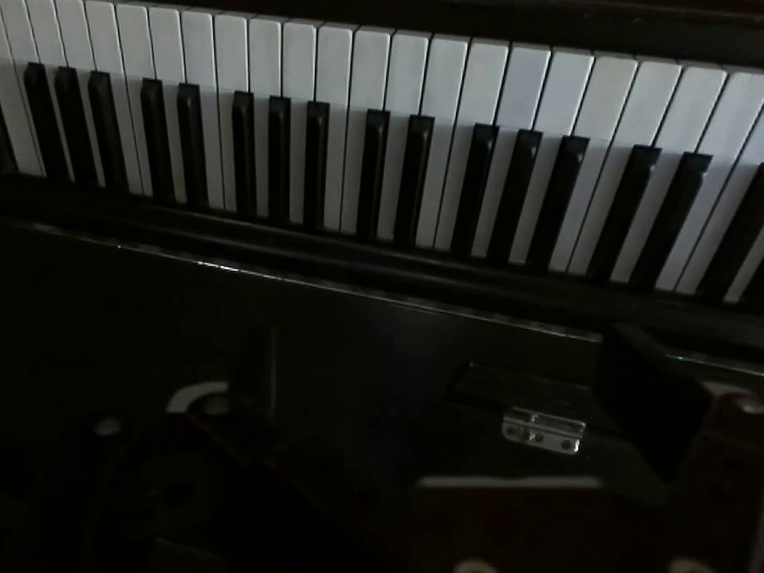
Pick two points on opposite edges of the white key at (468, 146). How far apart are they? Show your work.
Real span ≈ 14.3 cm
Edges: (447, 249), (490, 41)
Apparent span = sqrt((490 - 447)^2 + (249 - 41)^2) = 212 px
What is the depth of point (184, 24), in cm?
39.8
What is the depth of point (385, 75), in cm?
38.1
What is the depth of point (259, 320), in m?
0.433
